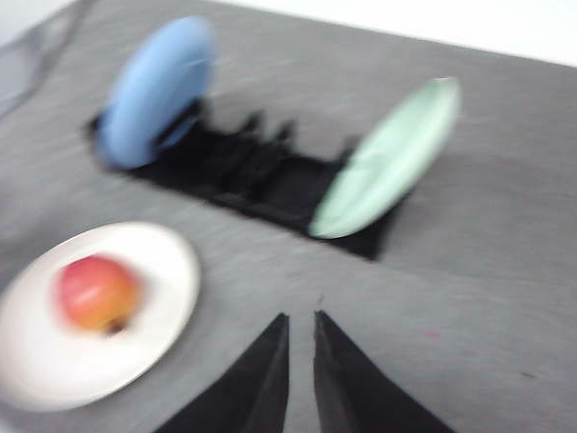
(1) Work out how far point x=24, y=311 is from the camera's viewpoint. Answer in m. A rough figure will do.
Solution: 0.48 metres
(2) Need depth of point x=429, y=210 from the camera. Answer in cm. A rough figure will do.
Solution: 54 centimetres
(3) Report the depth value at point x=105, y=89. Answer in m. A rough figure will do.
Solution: 0.76 metres
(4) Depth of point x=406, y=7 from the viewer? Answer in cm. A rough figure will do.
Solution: 77 centimetres
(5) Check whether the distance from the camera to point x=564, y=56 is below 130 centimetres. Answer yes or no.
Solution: Yes
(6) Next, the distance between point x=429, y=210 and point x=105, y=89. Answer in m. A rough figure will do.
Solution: 0.57 metres
